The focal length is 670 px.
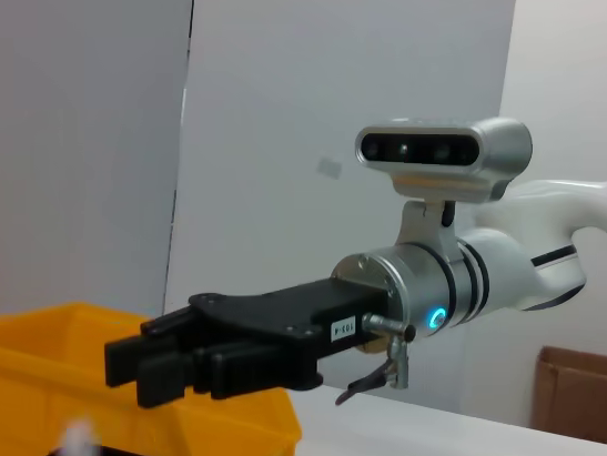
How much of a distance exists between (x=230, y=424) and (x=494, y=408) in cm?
230.6

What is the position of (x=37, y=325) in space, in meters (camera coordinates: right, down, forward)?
(-0.206, 0.076, 0.521)

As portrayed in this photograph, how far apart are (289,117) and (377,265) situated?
0.542m

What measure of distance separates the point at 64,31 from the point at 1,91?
10.2cm

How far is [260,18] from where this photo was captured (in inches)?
34.01

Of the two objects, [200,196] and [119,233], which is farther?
[200,196]

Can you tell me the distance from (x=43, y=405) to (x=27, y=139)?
272mm

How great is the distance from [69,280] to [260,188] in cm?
28.7

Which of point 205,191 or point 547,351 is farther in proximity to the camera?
point 547,351

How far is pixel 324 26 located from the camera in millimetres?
856

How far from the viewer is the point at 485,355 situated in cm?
259.2

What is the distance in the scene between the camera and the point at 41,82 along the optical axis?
60.2 centimetres

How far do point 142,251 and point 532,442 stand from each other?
488 mm

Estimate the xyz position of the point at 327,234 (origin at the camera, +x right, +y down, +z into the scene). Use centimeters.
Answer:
(3.2, 0.9, 87.5)

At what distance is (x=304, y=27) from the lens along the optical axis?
2.817 feet

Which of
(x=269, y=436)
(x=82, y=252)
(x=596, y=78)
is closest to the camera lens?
(x=269, y=436)

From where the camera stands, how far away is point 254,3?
33.98 inches

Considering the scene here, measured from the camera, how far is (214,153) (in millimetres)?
883

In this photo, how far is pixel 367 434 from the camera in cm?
67.1

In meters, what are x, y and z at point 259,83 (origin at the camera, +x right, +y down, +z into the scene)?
(-0.057, -0.186, 0.870)

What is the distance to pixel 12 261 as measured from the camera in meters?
0.594

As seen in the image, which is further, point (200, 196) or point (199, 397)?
point (200, 196)

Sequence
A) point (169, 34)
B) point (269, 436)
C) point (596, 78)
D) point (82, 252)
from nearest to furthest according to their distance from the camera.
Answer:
point (269, 436) → point (82, 252) → point (169, 34) → point (596, 78)
